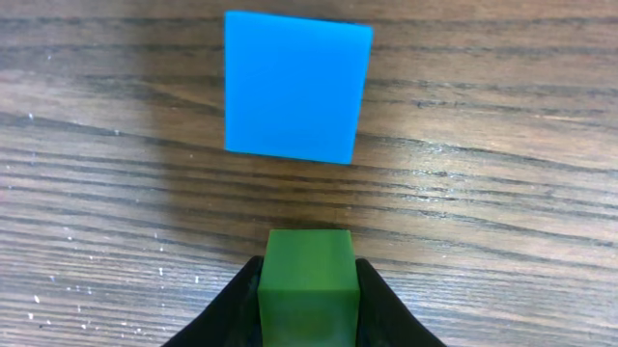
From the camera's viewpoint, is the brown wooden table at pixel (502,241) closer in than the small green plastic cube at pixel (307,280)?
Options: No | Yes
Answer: No
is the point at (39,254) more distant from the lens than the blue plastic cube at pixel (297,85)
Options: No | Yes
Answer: Yes
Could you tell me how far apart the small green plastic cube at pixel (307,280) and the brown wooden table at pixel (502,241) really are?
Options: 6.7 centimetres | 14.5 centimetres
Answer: 6.7 centimetres
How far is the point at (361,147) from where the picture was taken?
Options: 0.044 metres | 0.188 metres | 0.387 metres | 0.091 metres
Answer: 0.091 metres
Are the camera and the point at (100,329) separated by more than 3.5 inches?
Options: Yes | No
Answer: Yes
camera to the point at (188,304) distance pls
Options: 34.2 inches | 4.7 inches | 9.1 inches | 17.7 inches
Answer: 4.7 inches
